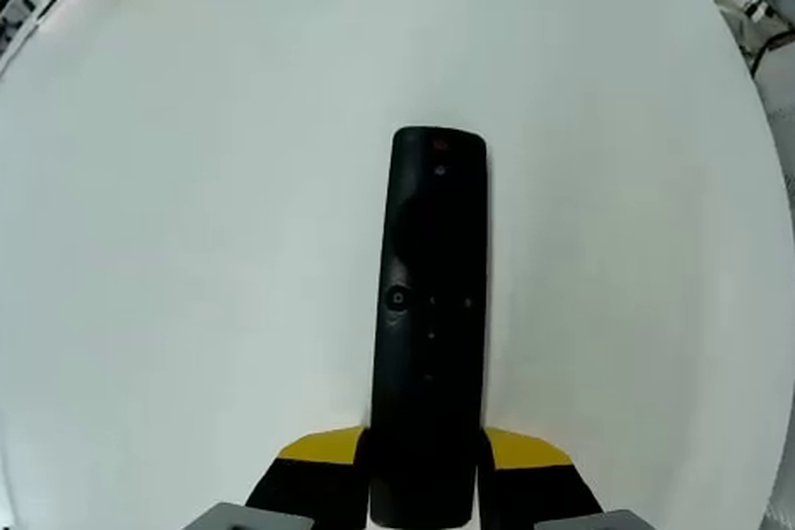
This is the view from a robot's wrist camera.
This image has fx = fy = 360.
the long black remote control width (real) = 34 mm
